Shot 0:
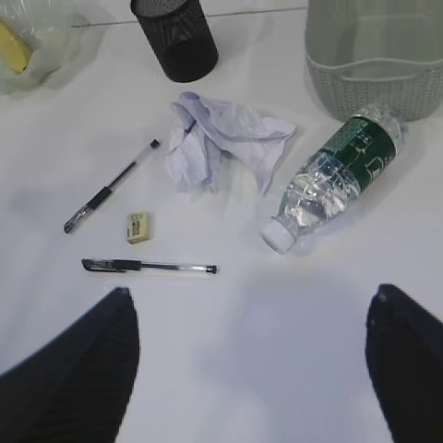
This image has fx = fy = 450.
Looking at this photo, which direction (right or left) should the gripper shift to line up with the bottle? right
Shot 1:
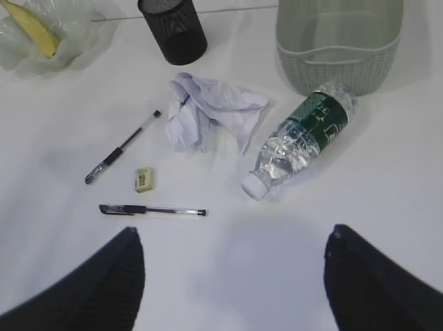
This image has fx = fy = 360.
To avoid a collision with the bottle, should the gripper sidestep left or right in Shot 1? left
